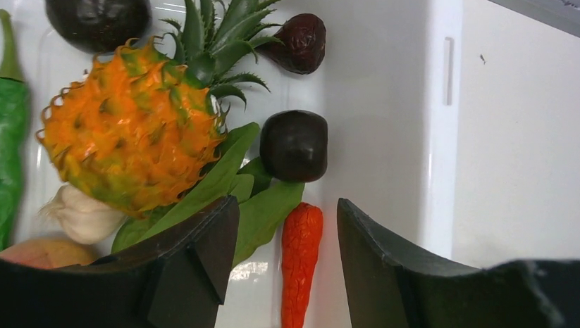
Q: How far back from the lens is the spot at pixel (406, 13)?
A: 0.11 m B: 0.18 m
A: B
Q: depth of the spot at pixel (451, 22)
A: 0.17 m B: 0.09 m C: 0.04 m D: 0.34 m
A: A
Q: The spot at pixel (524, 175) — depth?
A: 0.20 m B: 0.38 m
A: B
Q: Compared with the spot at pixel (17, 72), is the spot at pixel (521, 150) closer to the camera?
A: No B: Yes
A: A
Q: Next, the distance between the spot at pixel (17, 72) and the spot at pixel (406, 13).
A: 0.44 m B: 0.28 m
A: B
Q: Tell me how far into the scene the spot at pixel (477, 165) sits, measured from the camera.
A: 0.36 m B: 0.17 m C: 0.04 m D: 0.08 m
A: A
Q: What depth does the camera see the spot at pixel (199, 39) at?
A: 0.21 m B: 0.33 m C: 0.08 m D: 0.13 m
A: A
